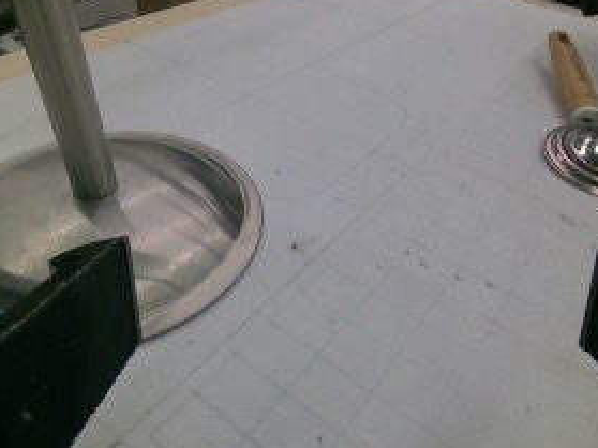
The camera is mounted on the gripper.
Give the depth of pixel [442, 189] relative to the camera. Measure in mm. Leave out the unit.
256
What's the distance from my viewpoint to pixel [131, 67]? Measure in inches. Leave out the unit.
13.6
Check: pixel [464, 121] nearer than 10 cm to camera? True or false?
False
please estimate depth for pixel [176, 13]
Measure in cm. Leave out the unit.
43.1
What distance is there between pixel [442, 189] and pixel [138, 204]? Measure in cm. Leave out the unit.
15.9
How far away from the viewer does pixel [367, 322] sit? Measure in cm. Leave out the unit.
18.8
